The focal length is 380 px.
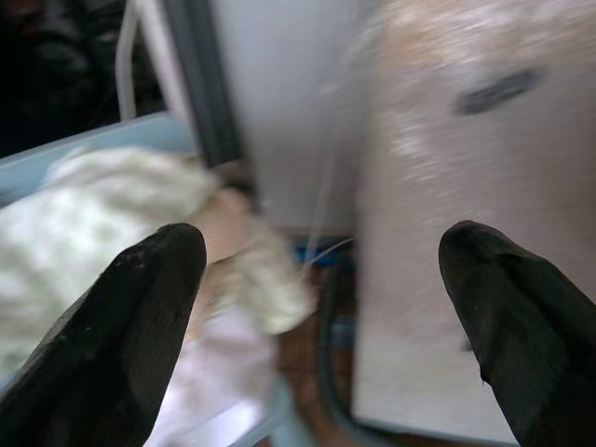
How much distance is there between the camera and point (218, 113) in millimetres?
841

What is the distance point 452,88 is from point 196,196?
204 mm

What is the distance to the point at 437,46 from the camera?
0.798ft

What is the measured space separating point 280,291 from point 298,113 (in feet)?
2.046

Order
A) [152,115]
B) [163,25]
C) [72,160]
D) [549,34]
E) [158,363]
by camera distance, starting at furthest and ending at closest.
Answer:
[163,25] → [152,115] → [72,160] → [549,34] → [158,363]

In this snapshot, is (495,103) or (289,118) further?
(289,118)

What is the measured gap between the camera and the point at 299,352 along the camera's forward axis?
0.925 metres

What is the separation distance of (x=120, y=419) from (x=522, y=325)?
71 millimetres

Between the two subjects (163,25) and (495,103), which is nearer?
(495,103)

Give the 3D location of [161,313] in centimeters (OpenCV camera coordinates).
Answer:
(-2.7, 1.8, 7.3)

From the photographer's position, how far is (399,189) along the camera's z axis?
320 millimetres

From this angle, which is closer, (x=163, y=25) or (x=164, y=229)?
(x=164, y=229)

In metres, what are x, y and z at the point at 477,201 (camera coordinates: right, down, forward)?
(0.142, -0.017, 0.300)

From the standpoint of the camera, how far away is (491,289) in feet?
0.252

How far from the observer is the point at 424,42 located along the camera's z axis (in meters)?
0.245

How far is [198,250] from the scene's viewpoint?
0.104 m

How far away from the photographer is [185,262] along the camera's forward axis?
0.092 metres

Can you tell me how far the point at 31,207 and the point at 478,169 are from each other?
1.119ft

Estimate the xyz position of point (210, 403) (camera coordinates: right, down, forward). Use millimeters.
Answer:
(-63, 128, 264)

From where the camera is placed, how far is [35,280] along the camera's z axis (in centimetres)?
26.6

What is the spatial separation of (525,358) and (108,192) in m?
0.264

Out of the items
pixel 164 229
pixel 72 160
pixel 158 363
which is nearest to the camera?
pixel 158 363

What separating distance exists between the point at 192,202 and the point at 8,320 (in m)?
0.146
